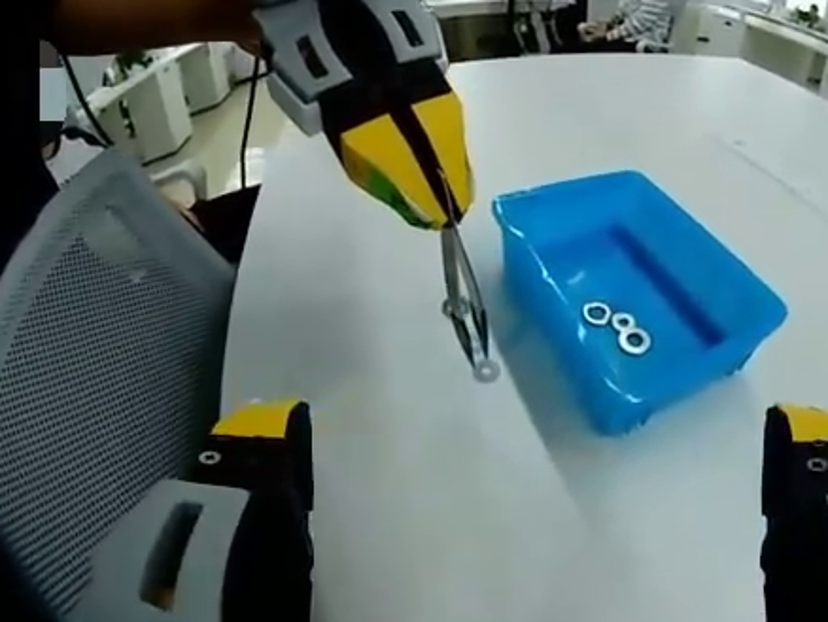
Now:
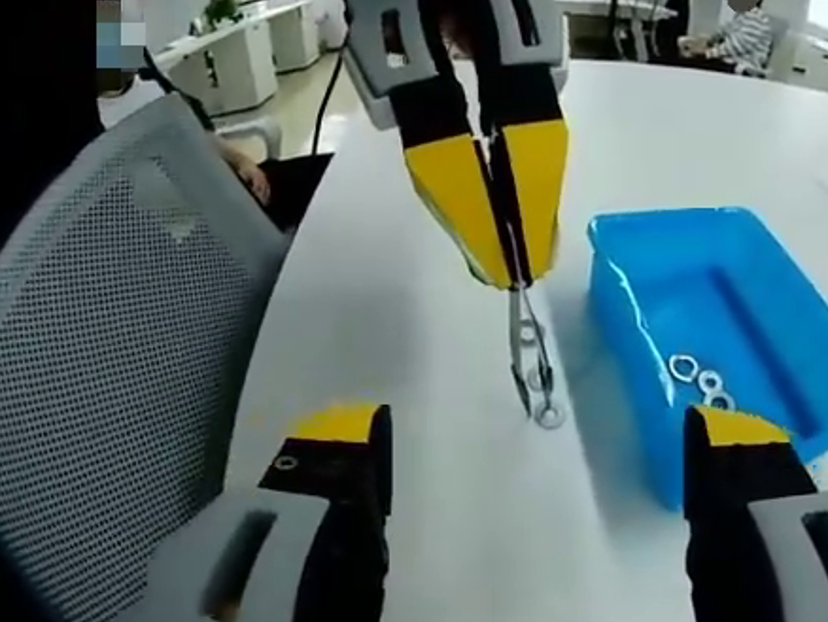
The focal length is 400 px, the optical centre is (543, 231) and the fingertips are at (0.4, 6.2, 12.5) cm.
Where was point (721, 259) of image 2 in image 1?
[618, 217]
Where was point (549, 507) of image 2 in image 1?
[498, 448]
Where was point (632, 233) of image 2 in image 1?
[533, 208]
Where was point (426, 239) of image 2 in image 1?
[360, 245]
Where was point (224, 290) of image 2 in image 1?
[184, 320]
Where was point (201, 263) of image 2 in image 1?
[160, 298]
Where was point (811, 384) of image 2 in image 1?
[715, 310]
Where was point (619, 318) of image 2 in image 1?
[533, 283]
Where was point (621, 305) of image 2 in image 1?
[533, 271]
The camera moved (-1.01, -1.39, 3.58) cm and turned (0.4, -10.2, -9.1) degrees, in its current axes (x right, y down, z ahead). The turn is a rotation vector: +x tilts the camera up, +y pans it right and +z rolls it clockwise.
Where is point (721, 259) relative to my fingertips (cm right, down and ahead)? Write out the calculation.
In image 1: (618, 217)
Lens distortion: too large to triangulate
Estimated depth ≈ 26.9 cm
Right of the camera ≈ 12.9 cm
Down from the camera ≈ 2.1 cm
From the fingertips = (right, down, depth) - fingertips = (12.9, 2.1, 26.9) - (0.4, 6.2, 12.5) = (12.5, -4.1, 14.4) cm
Would closing now pinch that exact spot? no
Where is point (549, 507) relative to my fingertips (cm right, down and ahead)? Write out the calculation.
In image 1: (498, 448)
Lens distortion: too large to triangulate
Estimated depth ≈ 14.8 cm
Right of the camera ≈ 0.3 cm
Down from the camera ≈ 12.4 cm
From the fingertips = (right, down, depth) - fingertips = (0.3, 12.4, 14.8) - (0.4, 6.2, 12.5) = (-0.1, 6.2, 2.3) cm
Would closing now pinch that exact spot? no
